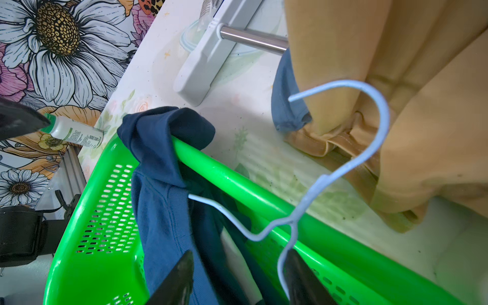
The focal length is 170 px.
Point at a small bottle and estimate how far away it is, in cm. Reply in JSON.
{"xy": [65, 129], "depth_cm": 38.3}
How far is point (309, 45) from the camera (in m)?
0.078
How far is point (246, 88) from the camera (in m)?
0.268
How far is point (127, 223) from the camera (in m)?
0.266
